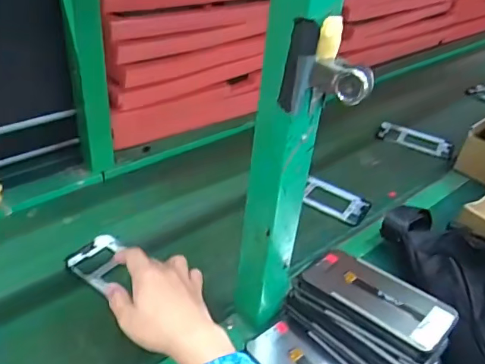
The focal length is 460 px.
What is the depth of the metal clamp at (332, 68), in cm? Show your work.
Opposite edges: (281, 83), (374, 82)
Physical size ≈ 7.1 cm
Size in pixels = √((374 − 281)² + (83 − 82)²) = 93 px
Distance = focal length × physical size / size in pixels = 460 × 7.1 / 93 = 35.1 cm
